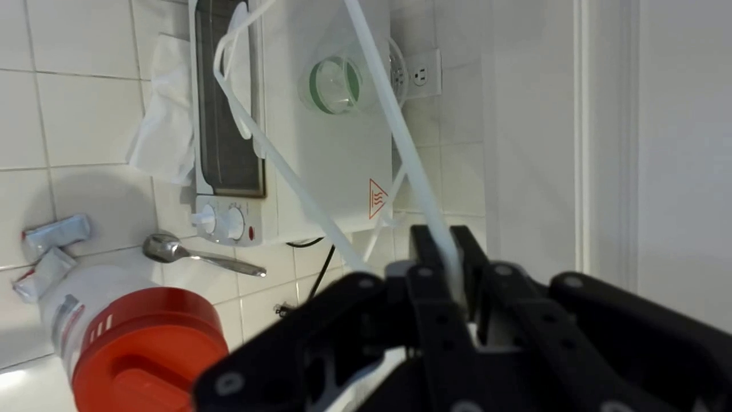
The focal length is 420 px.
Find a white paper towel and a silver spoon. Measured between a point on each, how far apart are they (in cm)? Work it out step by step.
White paper towel: pixel (161, 153), depth ≈ 57.2 cm
Silver spoon: pixel (163, 249), depth ≈ 56.9 cm
Gap in the image plane ≈ 13.1 cm
Depth gap = 57.2 - 56.9 = 0.3 cm
Straight-line distance = sqrt(gap in the image plane^2 + depth gap^2) = sqrt(13.1^2 + 0.3^2) = 13.1 cm
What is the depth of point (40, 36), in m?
0.486
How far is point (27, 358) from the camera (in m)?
0.491
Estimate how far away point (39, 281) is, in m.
0.487
